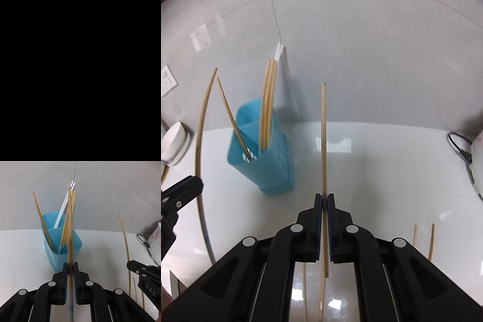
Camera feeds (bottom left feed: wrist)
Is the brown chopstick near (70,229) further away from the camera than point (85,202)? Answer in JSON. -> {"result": false}
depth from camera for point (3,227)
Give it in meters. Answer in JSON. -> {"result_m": 0.338}
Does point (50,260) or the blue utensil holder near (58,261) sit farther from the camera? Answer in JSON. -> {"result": "point (50,260)"}
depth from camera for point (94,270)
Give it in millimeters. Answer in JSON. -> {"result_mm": 334}
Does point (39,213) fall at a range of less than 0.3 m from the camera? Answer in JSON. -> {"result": true}
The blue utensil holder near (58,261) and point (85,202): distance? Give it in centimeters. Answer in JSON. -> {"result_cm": 23.7}
